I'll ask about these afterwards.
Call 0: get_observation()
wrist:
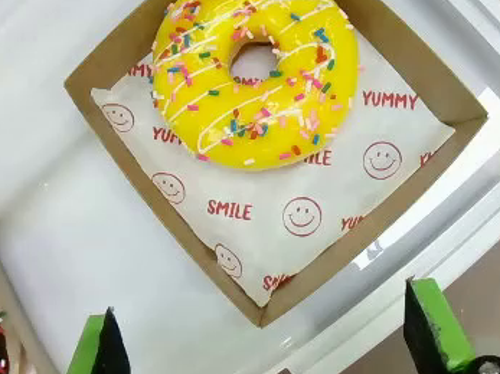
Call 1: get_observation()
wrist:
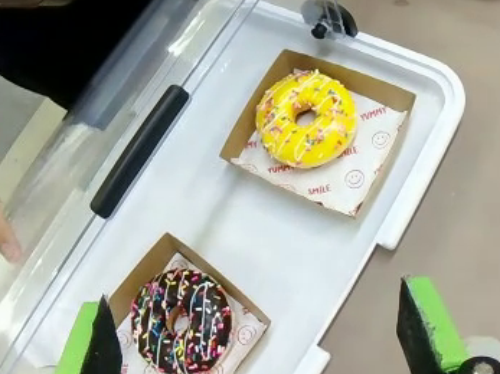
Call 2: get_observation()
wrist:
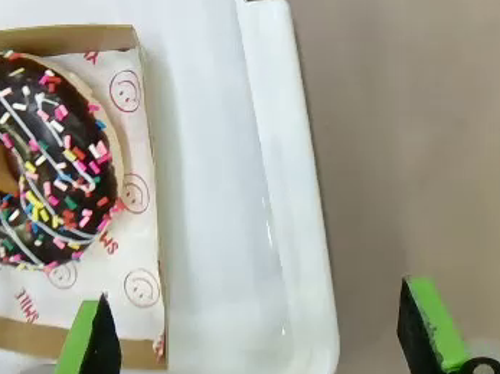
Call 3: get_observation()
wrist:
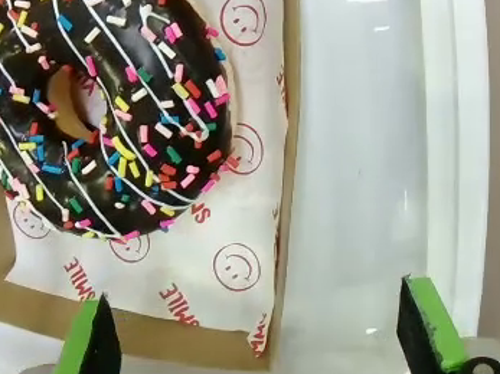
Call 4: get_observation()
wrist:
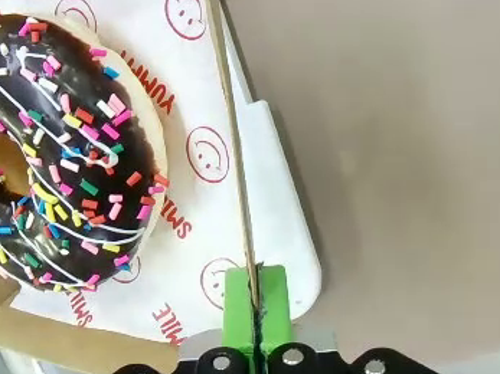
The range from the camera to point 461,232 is 37.6 cm.
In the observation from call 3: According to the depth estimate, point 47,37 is 13.9 cm from the camera.
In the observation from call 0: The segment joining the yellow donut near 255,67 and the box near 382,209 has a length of 8.7 cm.
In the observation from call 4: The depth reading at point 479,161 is 35.8 cm.
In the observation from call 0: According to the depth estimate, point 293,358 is 21.6 cm from the camera.
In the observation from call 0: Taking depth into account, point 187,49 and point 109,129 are 5.3 cm apart.
